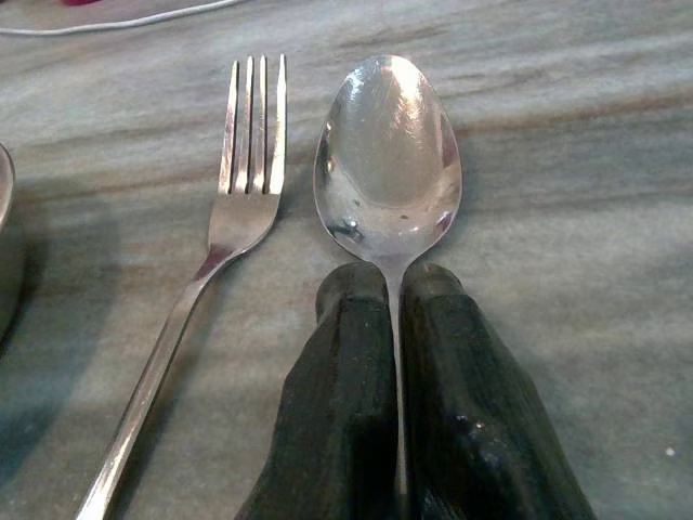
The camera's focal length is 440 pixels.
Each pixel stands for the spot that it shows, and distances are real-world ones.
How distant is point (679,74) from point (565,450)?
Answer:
0.123 metres.
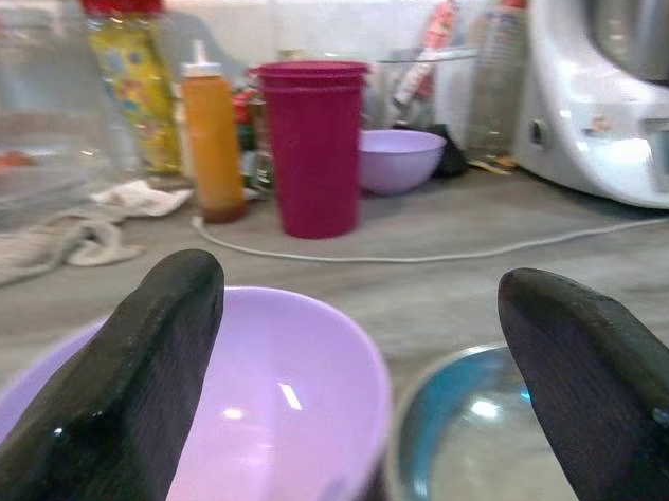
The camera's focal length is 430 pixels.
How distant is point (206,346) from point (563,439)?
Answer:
0.072 metres.
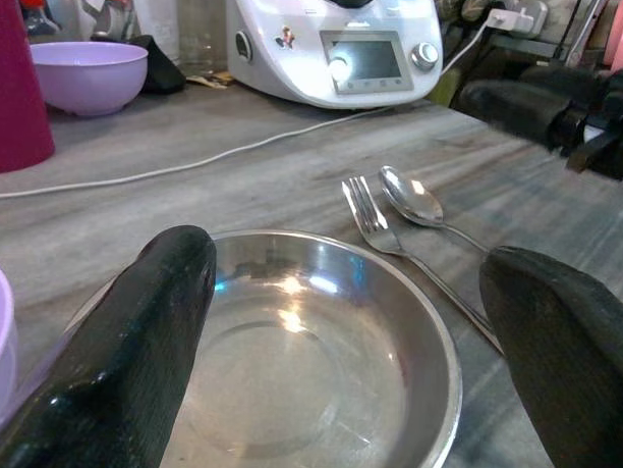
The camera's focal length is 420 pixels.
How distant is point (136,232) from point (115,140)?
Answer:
0.185 metres.
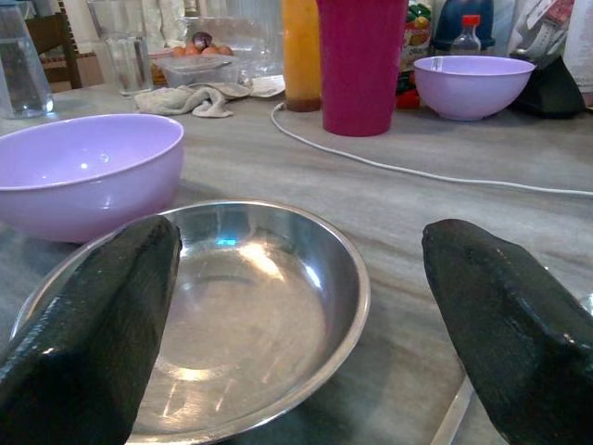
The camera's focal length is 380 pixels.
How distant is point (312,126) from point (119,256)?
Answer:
0.432 metres.
